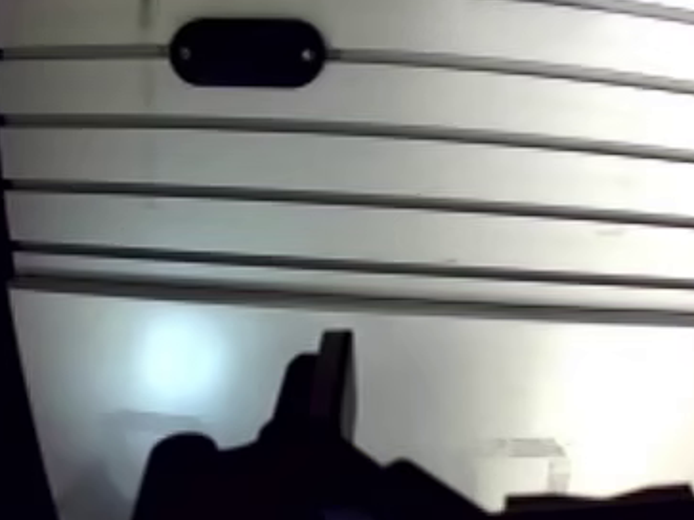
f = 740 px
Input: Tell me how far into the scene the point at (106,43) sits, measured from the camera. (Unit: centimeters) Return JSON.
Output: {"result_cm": 48}
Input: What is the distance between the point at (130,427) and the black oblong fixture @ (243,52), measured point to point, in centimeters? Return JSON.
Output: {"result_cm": 32}
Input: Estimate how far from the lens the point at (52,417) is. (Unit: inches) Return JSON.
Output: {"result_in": 23}
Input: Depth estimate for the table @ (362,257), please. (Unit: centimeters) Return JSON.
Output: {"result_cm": 53}
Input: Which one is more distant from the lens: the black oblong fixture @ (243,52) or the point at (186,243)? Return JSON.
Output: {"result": "point at (186,243)"}
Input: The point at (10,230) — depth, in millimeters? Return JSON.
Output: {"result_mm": 536}
